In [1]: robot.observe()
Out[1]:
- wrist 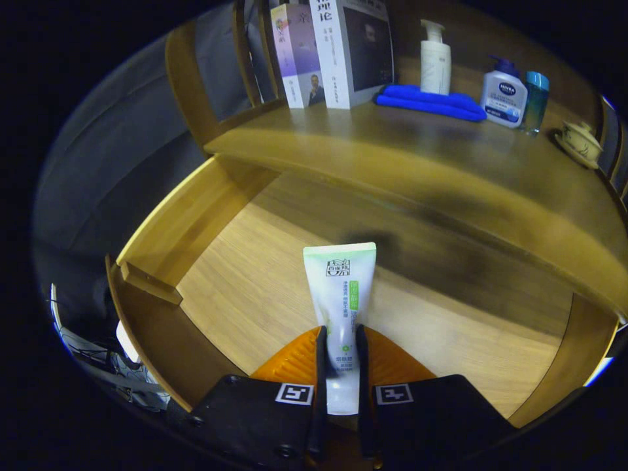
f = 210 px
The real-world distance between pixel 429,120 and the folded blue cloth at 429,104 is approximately 0.036 metres.
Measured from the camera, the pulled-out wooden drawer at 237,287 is 0.236 metres away.
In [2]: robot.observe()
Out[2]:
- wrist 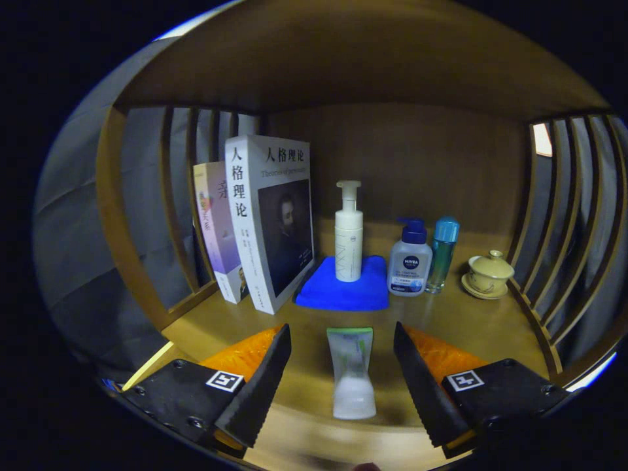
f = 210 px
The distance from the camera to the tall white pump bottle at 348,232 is 0.308 metres.
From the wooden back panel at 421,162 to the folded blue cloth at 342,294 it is 0.281 metres.
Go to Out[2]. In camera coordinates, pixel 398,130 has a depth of 0.310 metres.
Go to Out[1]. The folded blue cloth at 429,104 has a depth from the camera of 0.180 metres.
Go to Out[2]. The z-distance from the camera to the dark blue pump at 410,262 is 0.272 metres.
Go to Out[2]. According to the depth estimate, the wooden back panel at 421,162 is 0.316 metres from the camera.
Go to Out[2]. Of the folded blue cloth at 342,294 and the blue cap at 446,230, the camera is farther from the folded blue cloth.
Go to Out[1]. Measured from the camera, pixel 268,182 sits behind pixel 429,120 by 0.150 metres.
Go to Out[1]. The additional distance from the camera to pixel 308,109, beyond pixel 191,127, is 0.040 metres.
